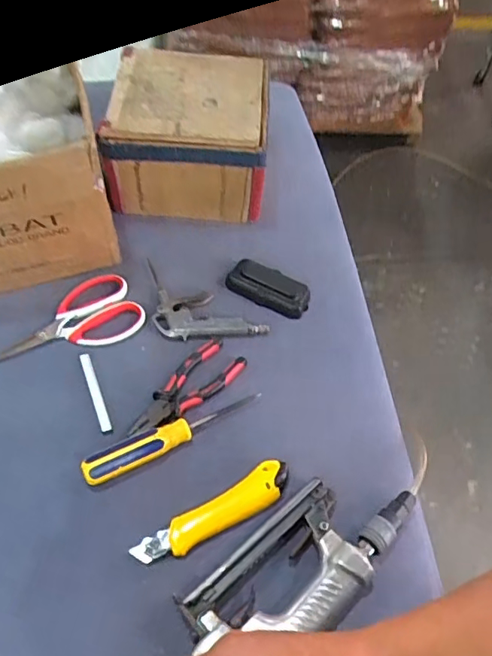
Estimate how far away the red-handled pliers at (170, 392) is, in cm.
58.5
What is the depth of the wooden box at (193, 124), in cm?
74.8
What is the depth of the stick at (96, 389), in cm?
58.7
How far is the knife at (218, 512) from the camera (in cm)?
51.2
